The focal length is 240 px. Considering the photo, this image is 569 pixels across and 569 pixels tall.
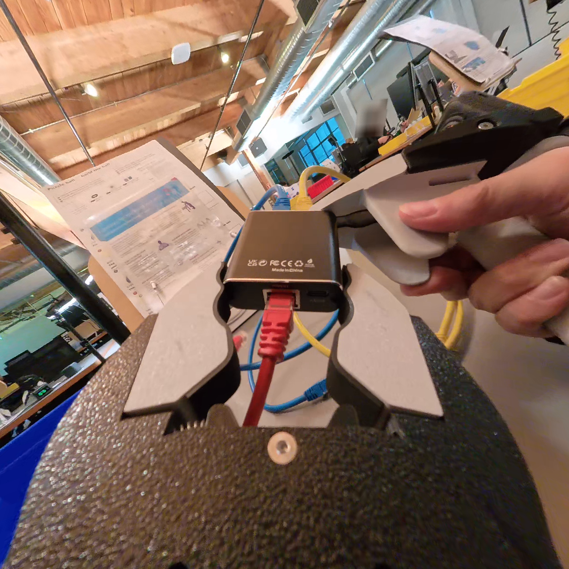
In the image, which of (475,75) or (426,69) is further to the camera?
(426,69)

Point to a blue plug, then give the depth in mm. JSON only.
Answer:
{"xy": [281, 201], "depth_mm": 168}

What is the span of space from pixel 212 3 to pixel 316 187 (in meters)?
2.970

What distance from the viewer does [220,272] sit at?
0.114 meters

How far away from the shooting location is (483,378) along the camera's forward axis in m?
0.162

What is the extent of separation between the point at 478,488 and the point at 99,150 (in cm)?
595.1

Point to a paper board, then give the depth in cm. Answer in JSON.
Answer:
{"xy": [148, 221], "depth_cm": 51.3}

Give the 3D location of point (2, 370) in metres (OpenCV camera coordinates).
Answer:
(-3.673, 1.120, 3.106)

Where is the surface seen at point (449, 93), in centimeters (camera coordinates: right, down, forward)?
(225.5, -260.7, 325.9)

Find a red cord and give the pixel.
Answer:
[275,320]

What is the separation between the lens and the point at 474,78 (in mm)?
829

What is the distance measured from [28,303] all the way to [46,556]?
7.272 meters

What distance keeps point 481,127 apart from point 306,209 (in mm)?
95

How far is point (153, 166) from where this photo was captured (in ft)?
1.909

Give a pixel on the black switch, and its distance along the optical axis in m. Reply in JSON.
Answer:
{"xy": [286, 243], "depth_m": 0.117}

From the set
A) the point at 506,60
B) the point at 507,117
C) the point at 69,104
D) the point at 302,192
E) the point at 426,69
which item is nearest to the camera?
the point at 507,117

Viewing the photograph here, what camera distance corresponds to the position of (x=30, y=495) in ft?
0.151

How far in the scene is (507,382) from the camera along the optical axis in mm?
153

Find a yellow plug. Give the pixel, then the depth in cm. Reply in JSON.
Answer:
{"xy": [303, 200], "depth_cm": 16.4}

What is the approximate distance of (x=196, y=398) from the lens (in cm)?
6.3

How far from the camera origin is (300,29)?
3323mm
